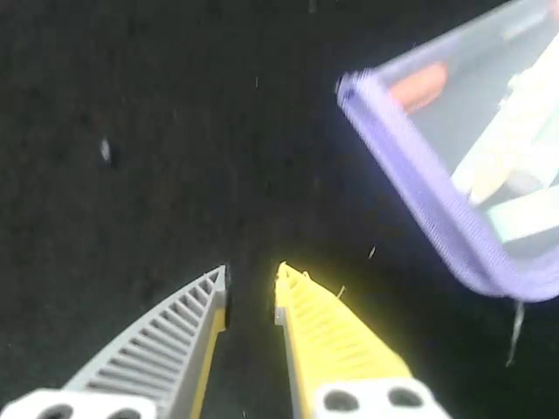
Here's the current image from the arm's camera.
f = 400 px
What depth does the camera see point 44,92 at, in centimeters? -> 20.5 centimeters
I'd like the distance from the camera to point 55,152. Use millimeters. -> 196 millimeters
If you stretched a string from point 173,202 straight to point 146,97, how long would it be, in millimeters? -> 58 millimeters
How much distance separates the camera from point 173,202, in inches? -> 7.4 inches
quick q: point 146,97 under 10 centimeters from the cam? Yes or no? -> No
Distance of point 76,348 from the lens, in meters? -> 0.172 meters
